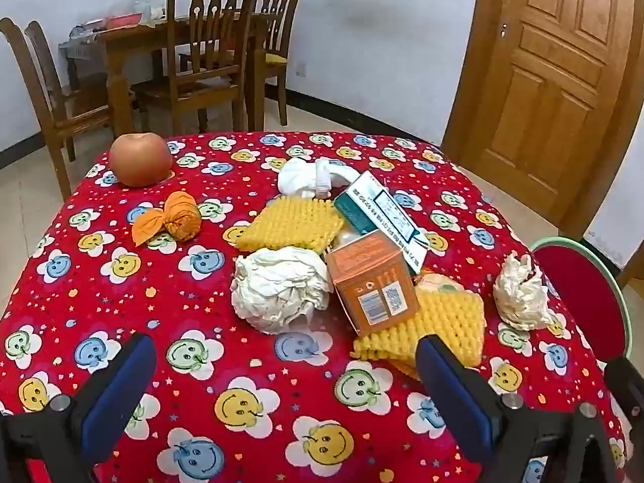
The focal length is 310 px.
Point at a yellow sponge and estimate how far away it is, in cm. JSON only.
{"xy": [290, 221], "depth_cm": 26.1}
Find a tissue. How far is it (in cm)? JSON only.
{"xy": [275, 287], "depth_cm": 18.8}
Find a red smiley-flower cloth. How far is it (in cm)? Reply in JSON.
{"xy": [309, 454], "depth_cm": 14.5}
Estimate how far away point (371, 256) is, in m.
0.18
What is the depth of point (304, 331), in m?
0.21
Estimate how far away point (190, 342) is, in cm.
19.7
